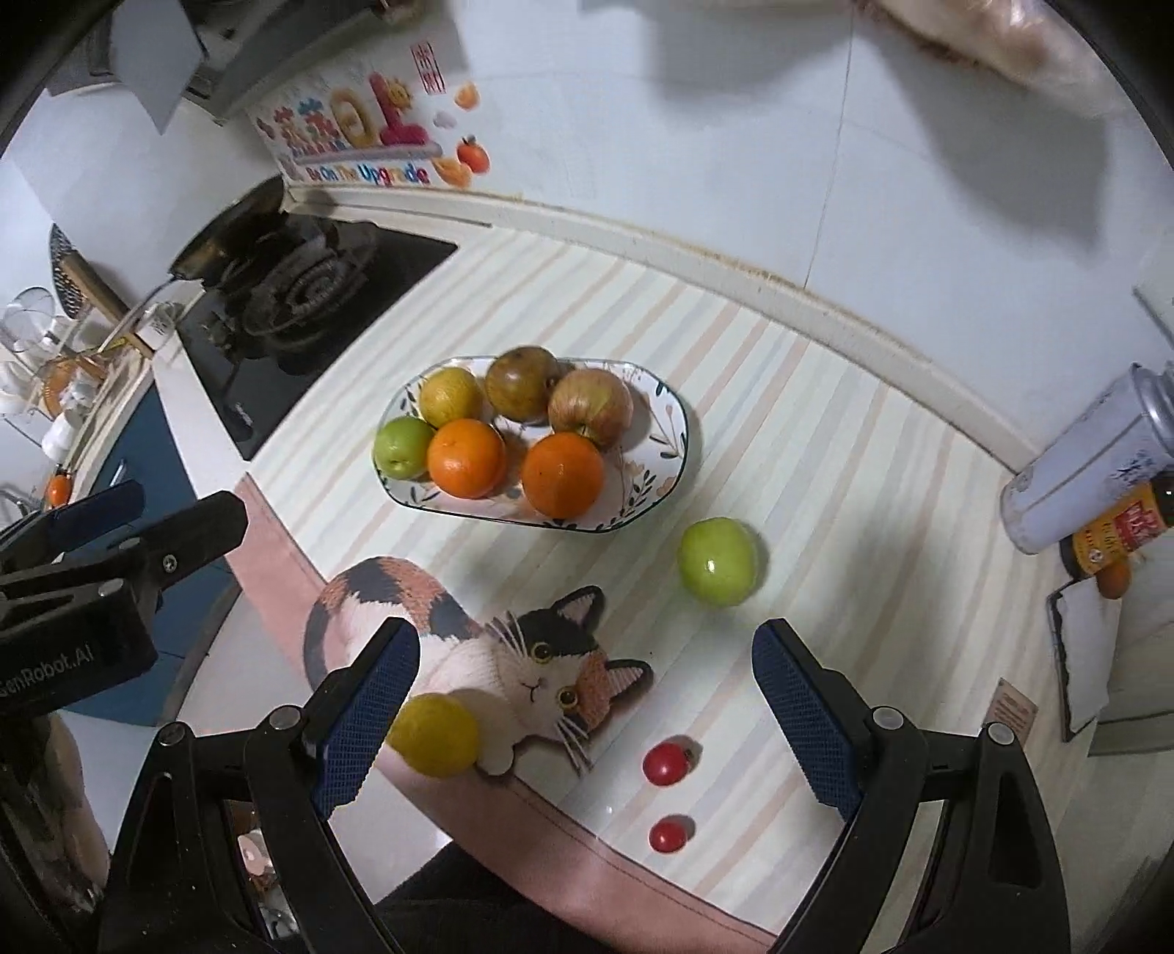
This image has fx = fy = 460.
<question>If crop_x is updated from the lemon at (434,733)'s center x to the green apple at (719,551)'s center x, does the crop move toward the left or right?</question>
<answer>right</answer>
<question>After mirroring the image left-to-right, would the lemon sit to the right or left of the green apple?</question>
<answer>right</answer>
